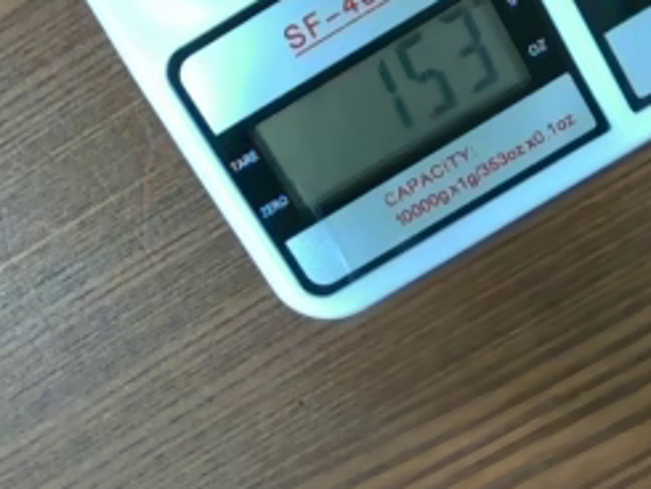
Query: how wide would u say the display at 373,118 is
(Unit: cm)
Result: 2.0 cm
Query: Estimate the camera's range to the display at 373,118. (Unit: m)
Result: 0.165 m
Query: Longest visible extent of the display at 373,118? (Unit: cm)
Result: 5.1 cm
